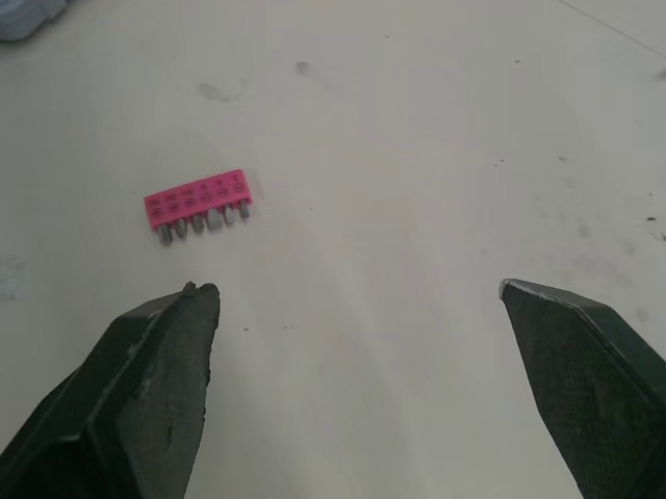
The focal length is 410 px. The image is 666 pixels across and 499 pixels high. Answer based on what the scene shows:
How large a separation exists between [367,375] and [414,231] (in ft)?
0.23

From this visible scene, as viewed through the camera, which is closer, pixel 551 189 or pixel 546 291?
pixel 546 291

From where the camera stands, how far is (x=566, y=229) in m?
0.20

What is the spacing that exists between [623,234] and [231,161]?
0.20 m

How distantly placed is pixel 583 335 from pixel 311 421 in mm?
118

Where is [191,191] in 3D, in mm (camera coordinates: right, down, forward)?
(-63, -26, 182)

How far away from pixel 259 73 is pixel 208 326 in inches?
6.42

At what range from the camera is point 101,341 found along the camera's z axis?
0.06m

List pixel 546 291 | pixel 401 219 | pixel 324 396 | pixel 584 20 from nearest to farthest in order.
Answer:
pixel 546 291 < pixel 324 396 < pixel 401 219 < pixel 584 20

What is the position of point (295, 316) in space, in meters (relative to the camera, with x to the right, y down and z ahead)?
(-0.016, 0.028, 0.176)

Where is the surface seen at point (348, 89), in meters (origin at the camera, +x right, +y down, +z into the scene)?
(0.008, -0.084, 0.214)

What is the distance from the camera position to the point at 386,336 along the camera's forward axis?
175 mm

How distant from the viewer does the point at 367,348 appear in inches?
6.81

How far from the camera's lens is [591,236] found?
0.20 m

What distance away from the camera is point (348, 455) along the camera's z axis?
0.517 ft

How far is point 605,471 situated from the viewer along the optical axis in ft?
0.21

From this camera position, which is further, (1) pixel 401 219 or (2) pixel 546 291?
(1) pixel 401 219

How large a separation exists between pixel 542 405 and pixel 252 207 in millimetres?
142

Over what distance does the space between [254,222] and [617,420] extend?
153 millimetres

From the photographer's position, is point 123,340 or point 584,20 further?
point 584,20

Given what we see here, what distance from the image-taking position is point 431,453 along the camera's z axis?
0.504 ft

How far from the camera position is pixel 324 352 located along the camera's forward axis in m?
0.17

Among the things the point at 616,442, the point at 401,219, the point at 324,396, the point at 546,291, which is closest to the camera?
the point at 616,442
